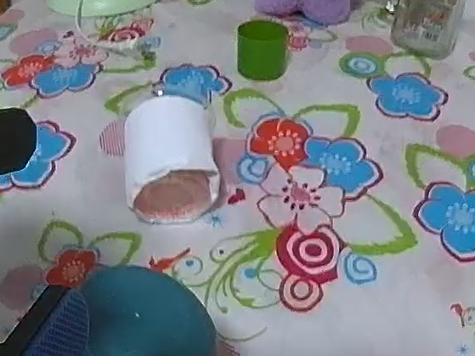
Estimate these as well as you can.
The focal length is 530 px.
If a laser pointer held at the white-wrapped cup at (x=172, y=181) put its dot on the small green cup at (x=262, y=42), in which direction across the image was it shining, left or right?
Answer:
right
Would a coin placed midway between the small green cup at (x=262, y=42) and the white-wrapped cup at (x=172, y=181) be on the left of the white-wrapped cup at (x=172, y=181) in the photo?
Answer:
no
To crop the white-wrapped cup at (x=172, y=181) out of the photo while keeping the small green cup at (x=262, y=42), which edge should you trim from: bottom or top?
Answer:
bottom
